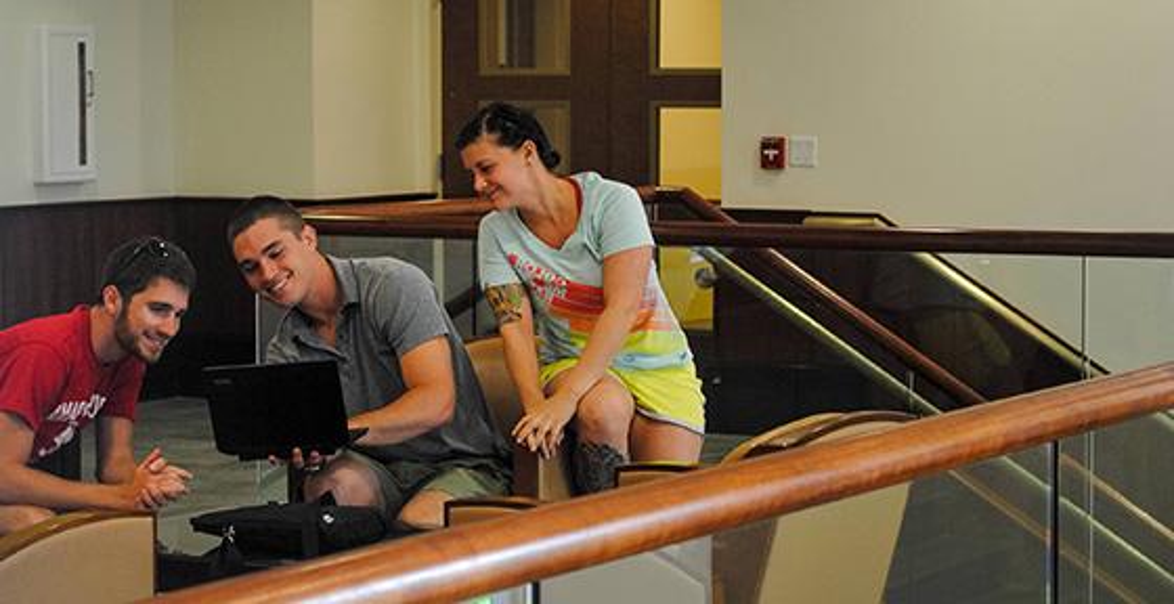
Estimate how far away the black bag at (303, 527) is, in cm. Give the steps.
Endpoints: (190, 524), (391, 531)
True span ≈ 40.1 cm
Span in the image = √((391 - 190)² + (531 - 524)²) = 201 px
Focal length ≈ 2280 px
Depth = focal length × true span / span in the image = 2280 × 40.1 / 201 = 454.9 cm
